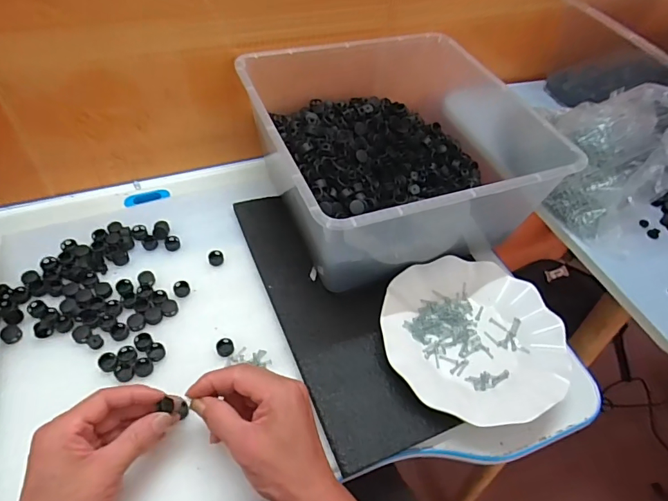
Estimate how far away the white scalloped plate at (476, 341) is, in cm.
46.0
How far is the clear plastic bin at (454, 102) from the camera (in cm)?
53.5
